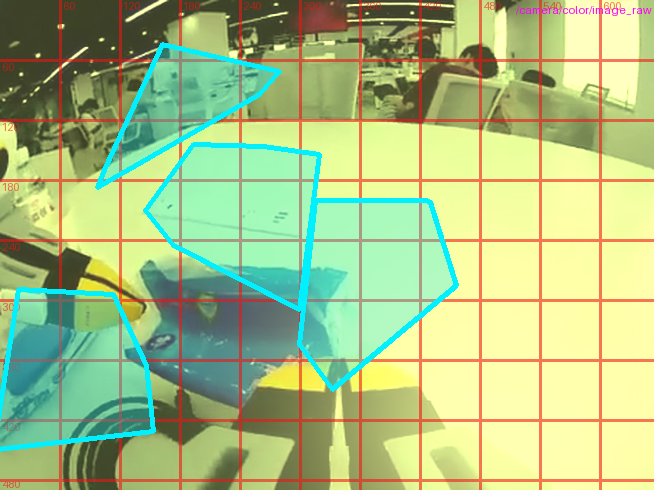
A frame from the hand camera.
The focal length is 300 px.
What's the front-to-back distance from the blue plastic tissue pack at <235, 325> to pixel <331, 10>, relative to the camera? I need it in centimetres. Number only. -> 229.9
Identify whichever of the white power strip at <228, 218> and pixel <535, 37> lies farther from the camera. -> pixel <535, 37>
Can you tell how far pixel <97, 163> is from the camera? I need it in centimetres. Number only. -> 323.0
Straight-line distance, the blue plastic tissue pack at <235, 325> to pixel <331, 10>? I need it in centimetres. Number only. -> 338.1
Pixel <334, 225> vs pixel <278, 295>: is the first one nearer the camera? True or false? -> false
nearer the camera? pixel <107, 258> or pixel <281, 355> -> pixel <281, 355>
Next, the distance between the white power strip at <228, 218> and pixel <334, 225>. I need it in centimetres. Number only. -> 14.7
